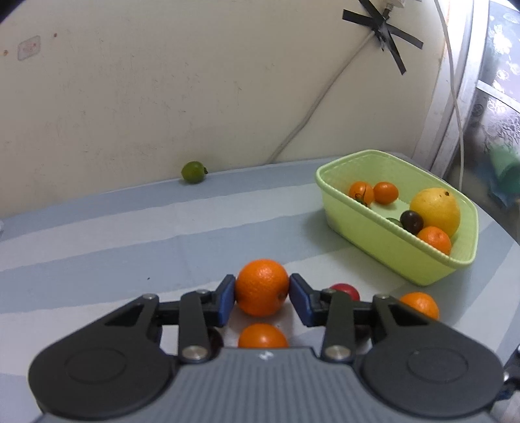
Of the two upright gridlines in a rule-of-thirds overlay, which one, right or left, is more distant from the light green basket at (400, 264)? Return JSON.
=> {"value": "left"}
If a cursor moved straight across the picture from left to right, would it pass the yellow fruit at (435, 211) before the green lime? Return JSON.
=> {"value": "no"}
In a horizontally flipped, selfie-style version of this photo, is the light green basket at (400, 264) on the left or right? Return JSON.
=> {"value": "left"}
A box must be placed so both the yellow fruit at (435, 211) and the green lime are to its left in the image. Which one should it sit just beside, the green lime or the yellow fruit at (435, 211)? Return JSON.
=> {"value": "the yellow fruit"}
